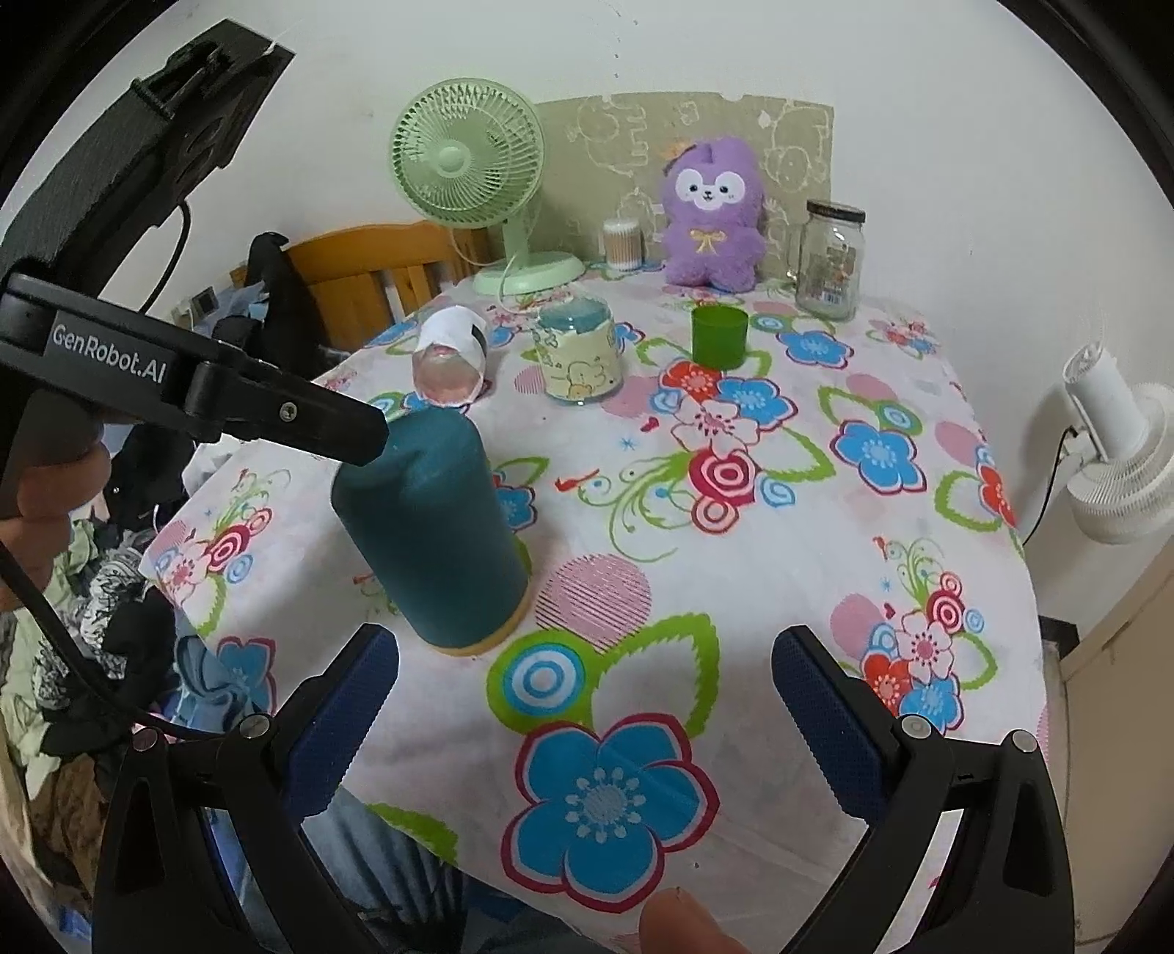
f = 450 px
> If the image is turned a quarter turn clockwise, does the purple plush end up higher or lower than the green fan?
lower
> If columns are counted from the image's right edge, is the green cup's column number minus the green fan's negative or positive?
negative
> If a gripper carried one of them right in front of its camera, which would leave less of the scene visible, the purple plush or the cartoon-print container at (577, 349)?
the purple plush
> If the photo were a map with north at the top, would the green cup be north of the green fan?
no
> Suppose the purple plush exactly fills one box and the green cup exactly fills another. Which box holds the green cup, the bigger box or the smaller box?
the smaller box
